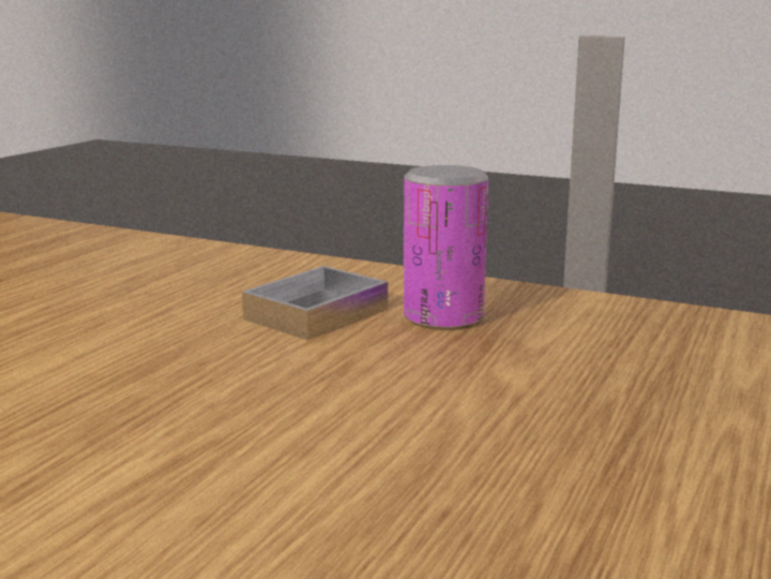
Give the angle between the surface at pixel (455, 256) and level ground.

90°.

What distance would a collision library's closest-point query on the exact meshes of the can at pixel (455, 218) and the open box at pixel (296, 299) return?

2 centimetres.

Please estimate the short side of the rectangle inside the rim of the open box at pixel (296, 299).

7 centimetres.

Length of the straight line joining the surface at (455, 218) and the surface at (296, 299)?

17 centimetres.

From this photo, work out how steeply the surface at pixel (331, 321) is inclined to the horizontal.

90°.

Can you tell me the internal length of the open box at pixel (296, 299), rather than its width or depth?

9 centimetres.

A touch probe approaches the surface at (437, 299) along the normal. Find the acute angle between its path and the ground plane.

0°.

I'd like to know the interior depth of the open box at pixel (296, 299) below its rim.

2 centimetres.

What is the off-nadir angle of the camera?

72°.

